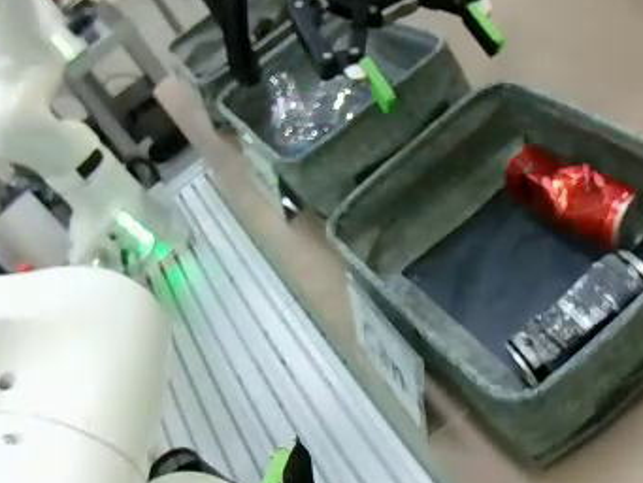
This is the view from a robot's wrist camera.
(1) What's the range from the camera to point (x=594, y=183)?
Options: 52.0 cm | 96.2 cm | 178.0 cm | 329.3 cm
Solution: 52.0 cm
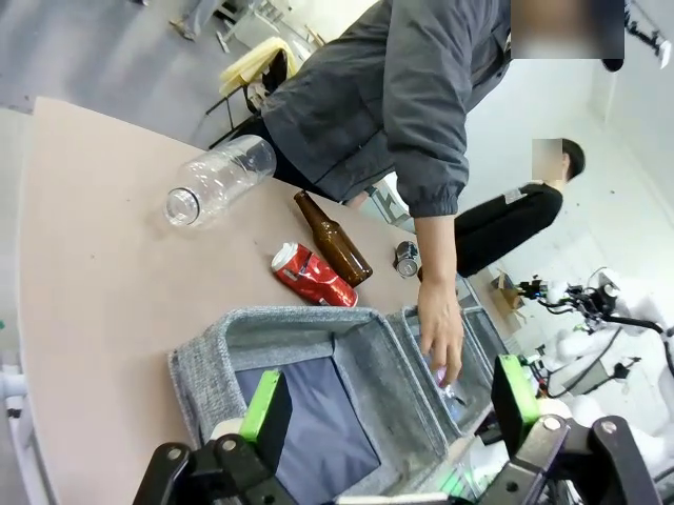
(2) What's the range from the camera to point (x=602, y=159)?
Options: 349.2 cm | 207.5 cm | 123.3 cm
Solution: 349.2 cm
